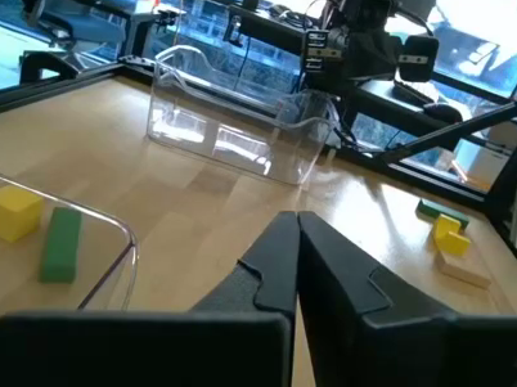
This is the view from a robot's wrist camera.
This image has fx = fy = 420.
> To get the green block at 57,270 out of the picture by the longest sideways route, do I slide it right or left?
right
> Once the picture is rotated 180 degrees, which would have the larger top-origin y pixel value, the green block at 57,270 or the yellow block at 12,208?
the yellow block
> If the goal is to get the yellow block at 12,208 farther from the photo's vertical midline, should I tap its left or right side?
right
